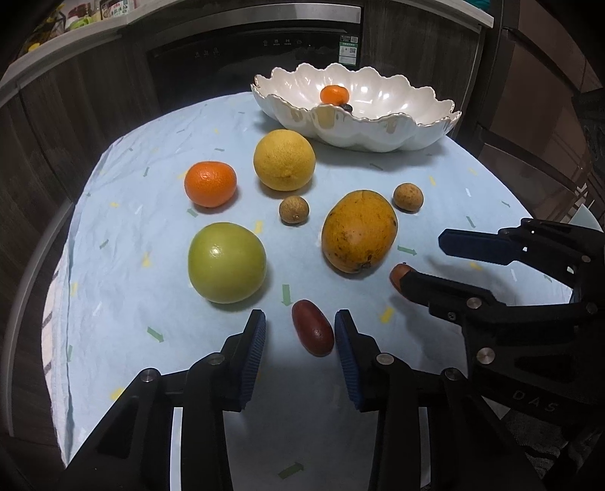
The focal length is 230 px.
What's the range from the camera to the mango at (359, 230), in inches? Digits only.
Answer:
5
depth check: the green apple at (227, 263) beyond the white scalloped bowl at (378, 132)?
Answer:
no
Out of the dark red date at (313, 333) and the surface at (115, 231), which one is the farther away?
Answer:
surface at (115, 231)
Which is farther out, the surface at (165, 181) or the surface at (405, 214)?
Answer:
surface at (165, 181)
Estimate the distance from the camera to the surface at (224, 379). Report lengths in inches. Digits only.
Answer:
3
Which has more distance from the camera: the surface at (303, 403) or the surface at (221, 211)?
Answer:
surface at (221, 211)
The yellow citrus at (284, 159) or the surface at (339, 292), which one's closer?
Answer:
surface at (339, 292)
